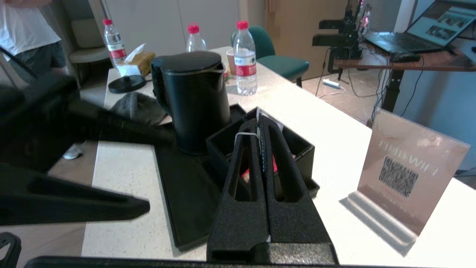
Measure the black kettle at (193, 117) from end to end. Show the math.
Physical size ≈ 21.4 cm
Edge pixels: (185, 52), (198, 154)
Apparent size = √((198 − 185)² + (154 − 52)²) = 103 px
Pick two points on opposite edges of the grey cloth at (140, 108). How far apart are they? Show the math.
Physical size ≈ 14.2 cm
Edge pixels: (119, 100), (163, 117)
Apparent size = √((163 − 119)² + (117 − 100)²) = 47 px
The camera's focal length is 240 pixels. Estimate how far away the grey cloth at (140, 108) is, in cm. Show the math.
Depth = focal length × physical size / apparent size = 240 × 14.2 / 47 = 72.5 cm
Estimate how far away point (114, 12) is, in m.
1.96
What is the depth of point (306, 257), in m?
0.06
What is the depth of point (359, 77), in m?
2.66
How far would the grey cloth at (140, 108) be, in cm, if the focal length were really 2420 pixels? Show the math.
Depth = focal length × physical size / apparent size = 2420 × 14.2 / 47 = 731.1 cm
